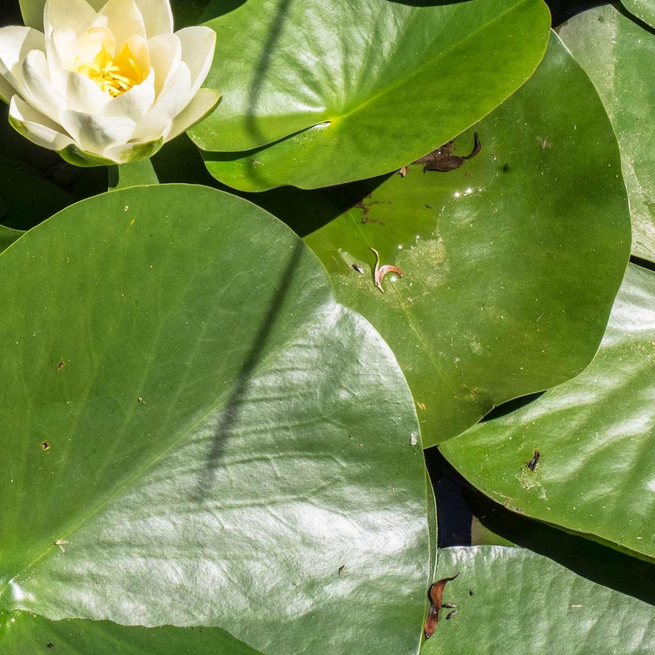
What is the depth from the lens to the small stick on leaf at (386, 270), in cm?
126.5
